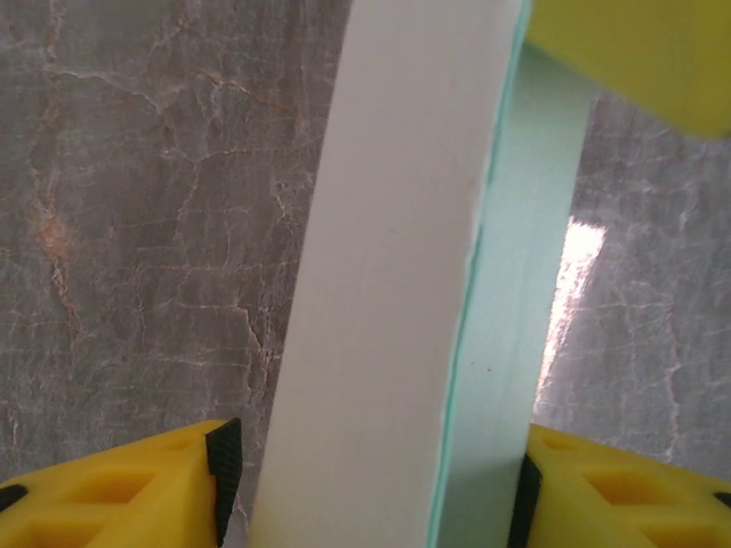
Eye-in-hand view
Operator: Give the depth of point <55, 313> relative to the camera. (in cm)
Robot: Depth: 16.5 cm.
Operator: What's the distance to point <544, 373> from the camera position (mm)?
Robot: The camera is 183 mm from point <544, 373>.
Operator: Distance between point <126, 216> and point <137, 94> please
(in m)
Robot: About 0.047 m.
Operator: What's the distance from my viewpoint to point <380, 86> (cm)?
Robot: Roughly 6.6 cm.
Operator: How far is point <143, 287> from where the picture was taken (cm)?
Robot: It's about 16.8 cm away.
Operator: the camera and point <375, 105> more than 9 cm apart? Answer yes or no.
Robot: no
